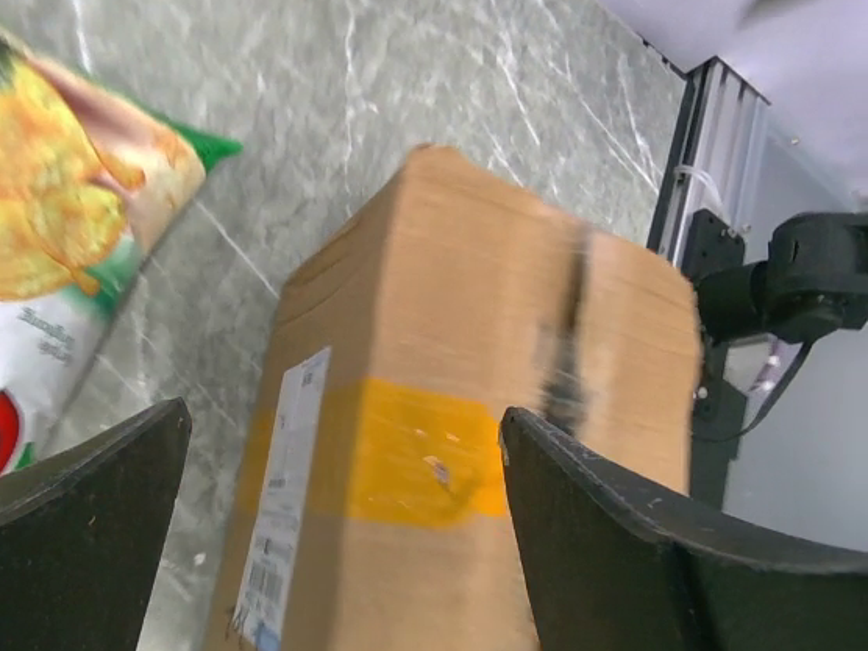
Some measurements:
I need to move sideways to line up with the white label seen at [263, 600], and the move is 4 cm to the left.
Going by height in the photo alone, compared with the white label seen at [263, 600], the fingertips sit higher.
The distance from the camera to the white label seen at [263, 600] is 26 cm.
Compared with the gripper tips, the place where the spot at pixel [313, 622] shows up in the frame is lower.
